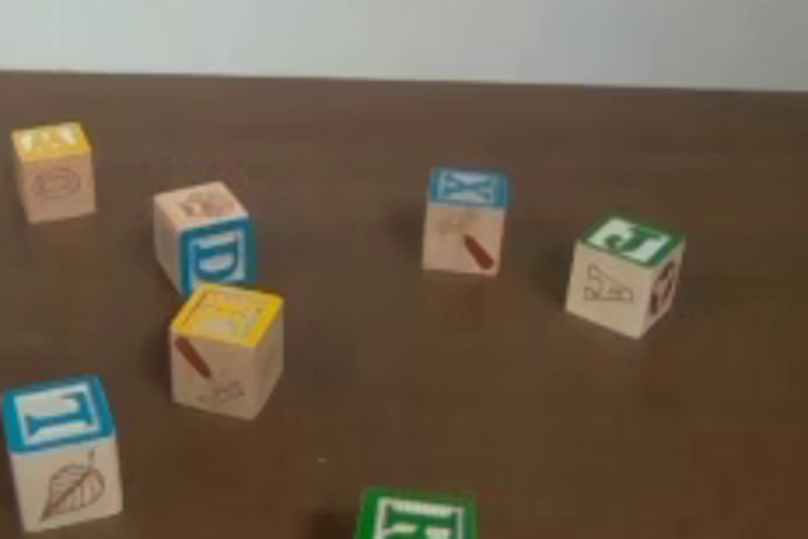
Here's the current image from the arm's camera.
Could you tell me the width of the small cube located at [624, 274] in centimeters? Answer in JSON.
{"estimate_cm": 3.6}
